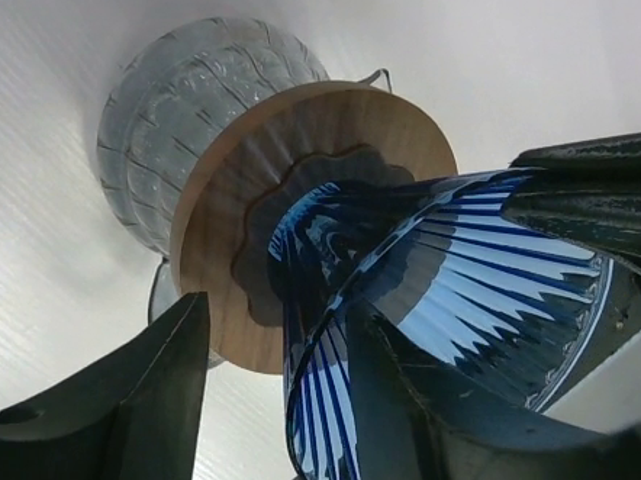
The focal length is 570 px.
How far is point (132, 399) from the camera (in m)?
0.081
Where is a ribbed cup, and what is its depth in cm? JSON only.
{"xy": [177, 110], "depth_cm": 20.7}
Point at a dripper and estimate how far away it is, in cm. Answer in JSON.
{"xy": [483, 283], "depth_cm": 16.4}
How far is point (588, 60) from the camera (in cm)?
33.1
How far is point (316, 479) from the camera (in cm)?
14.9
